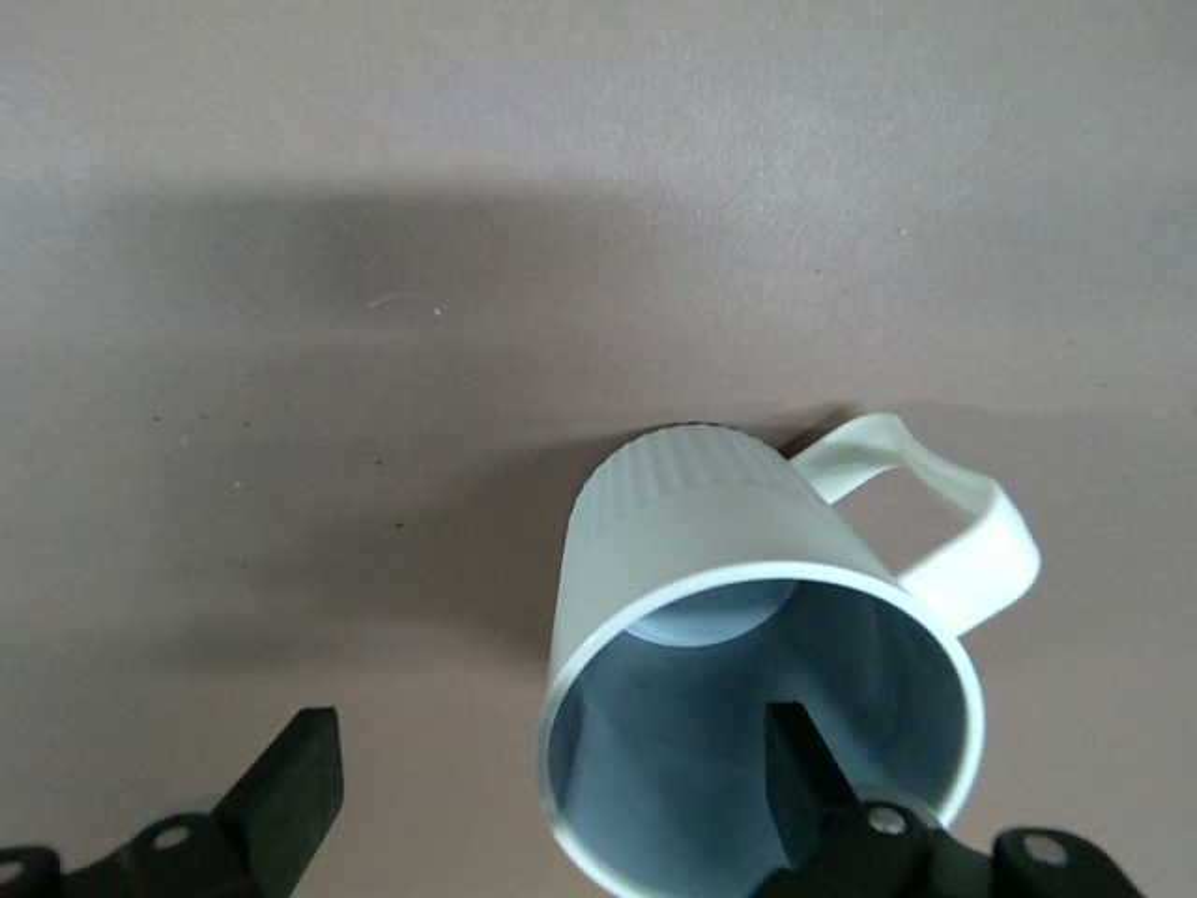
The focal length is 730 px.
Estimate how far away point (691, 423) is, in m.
0.213
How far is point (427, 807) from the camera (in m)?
0.257
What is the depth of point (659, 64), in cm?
18.2
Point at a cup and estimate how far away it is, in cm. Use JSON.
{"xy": [655, 691], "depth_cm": 20.9}
